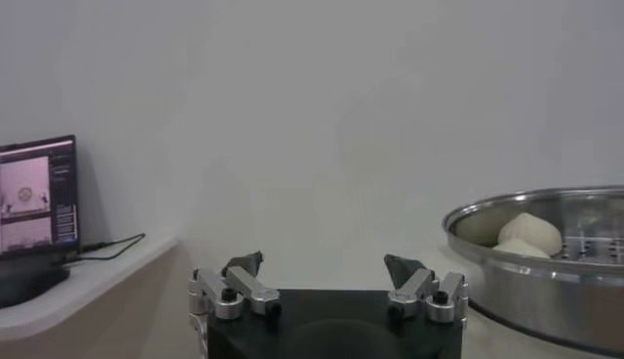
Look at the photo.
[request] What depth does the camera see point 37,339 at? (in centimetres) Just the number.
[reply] 73.7
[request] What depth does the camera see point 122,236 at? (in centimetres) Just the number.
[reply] 70.2
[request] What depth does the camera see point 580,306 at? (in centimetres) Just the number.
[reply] 24.4
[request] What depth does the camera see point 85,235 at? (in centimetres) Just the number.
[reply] 70.6
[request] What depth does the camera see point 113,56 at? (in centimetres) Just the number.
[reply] 67.1
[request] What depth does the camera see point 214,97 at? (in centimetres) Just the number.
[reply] 66.5
